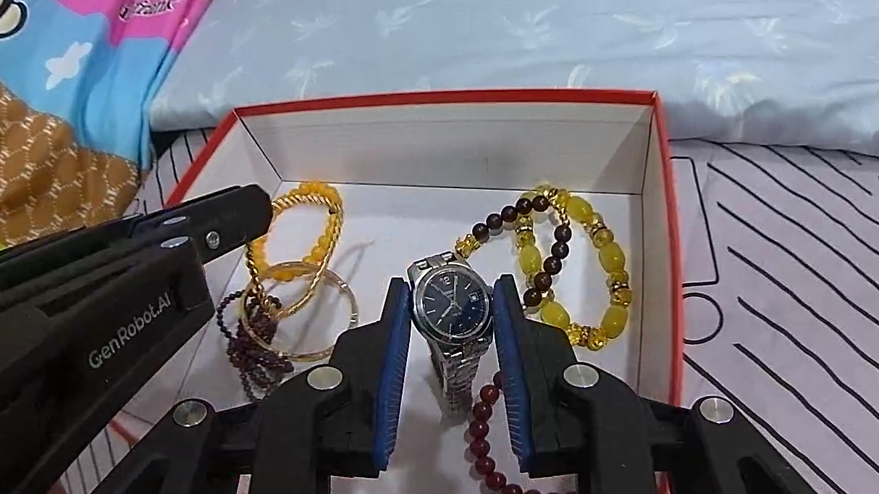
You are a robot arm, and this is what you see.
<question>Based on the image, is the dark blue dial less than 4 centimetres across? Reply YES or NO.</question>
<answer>YES</answer>
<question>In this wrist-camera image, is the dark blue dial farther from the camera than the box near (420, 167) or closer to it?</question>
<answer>closer</answer>
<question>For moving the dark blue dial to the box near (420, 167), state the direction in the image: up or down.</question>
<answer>up</answer>
